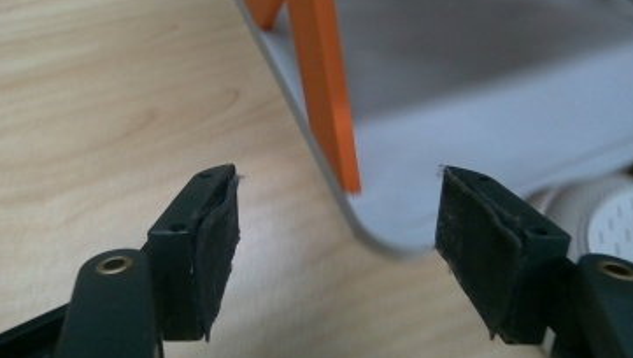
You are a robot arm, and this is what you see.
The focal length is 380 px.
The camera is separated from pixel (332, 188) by seventeen centimetres.
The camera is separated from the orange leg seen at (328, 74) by thirteen centimetres.
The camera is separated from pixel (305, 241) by fifteen centimetres.
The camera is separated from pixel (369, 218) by fifteen centimetres.
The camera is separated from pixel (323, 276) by fifteen centimetres.
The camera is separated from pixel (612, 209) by thirteen centimetres.
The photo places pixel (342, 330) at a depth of fourteen centimetres.
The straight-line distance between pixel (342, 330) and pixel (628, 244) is ten centimetres.
